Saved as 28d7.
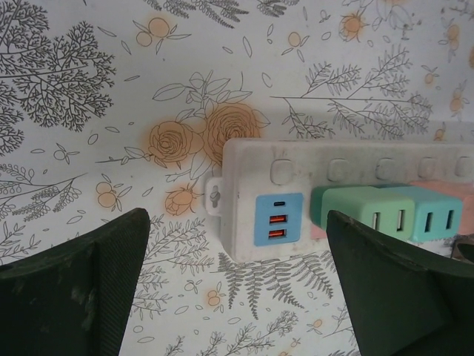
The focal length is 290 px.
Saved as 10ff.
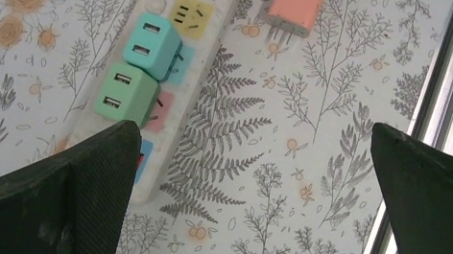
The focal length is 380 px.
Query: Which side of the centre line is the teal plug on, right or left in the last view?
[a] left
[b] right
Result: a
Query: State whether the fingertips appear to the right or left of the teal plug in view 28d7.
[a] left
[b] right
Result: a
